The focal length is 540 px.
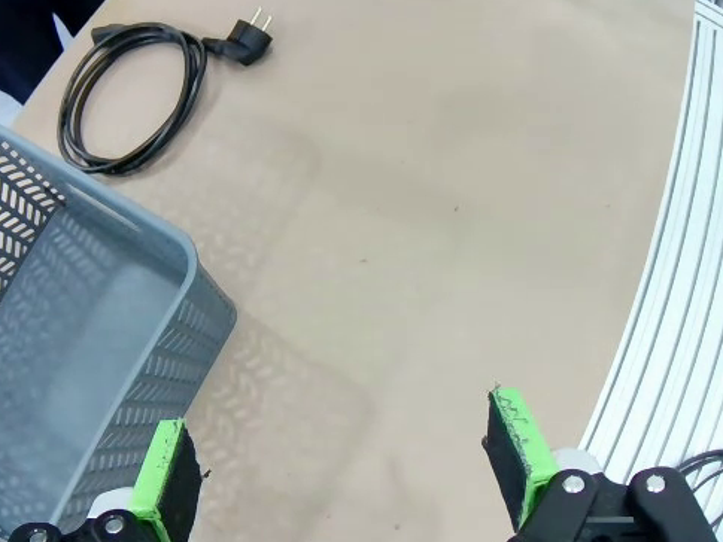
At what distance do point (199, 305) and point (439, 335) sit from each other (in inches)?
6.95

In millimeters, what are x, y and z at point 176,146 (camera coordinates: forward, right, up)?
(442, -160, 108)

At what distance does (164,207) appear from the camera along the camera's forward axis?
0.428 metres

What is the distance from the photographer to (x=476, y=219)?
41.5 centimetres

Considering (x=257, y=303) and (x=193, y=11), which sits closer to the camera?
(x=257, y=303)

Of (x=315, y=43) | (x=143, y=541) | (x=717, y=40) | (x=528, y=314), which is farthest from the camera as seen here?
(x=717, y=40)

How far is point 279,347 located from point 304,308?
35 millimetres

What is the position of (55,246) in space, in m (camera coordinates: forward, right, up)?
(0.417, -0.265, 0.020)

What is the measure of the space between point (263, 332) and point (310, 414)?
0.232 feet

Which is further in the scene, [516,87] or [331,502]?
[516,87]

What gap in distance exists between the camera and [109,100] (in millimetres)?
459

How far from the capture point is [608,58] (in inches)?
17.80

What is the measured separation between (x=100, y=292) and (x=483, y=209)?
31.7 cm

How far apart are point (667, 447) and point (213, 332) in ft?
1.577

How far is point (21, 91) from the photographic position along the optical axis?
84.9 cm

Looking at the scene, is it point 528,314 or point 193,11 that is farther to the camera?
point 193,11

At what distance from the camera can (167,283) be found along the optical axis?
1.333 feet

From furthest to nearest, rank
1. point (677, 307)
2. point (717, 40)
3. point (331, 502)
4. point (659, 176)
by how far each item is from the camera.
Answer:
1. point (717, 40)
2. point (677, 307)
3. point (659, 176)
4. point (331, 502)

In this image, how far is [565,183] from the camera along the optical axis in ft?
1.381

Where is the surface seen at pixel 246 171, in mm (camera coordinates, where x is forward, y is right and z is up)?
(433, -94, 82)

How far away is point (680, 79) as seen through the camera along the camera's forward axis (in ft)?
1.463

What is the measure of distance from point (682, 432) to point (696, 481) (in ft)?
0.196

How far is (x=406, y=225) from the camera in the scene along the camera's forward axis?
416 millimetres
